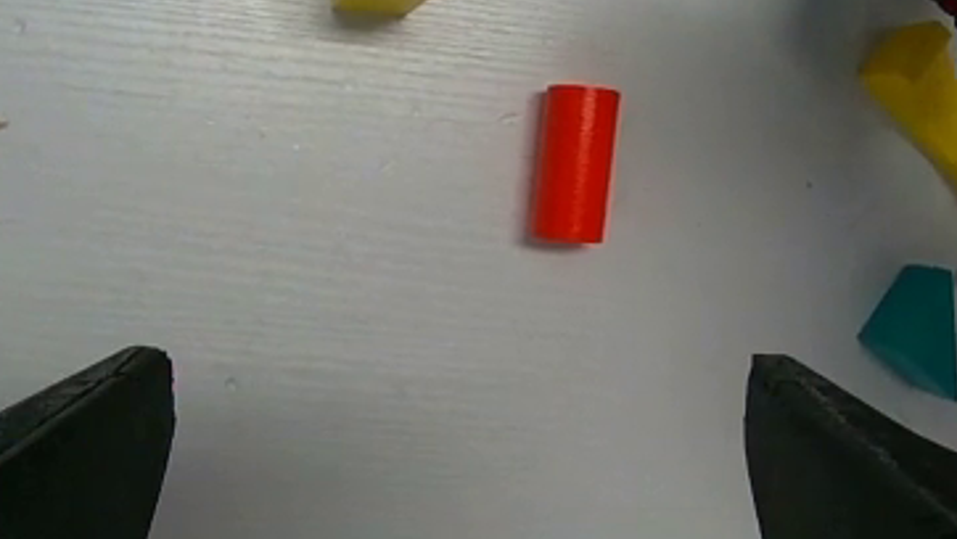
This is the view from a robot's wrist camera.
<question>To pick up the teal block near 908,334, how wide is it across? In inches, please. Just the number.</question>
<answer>1.3</answer>
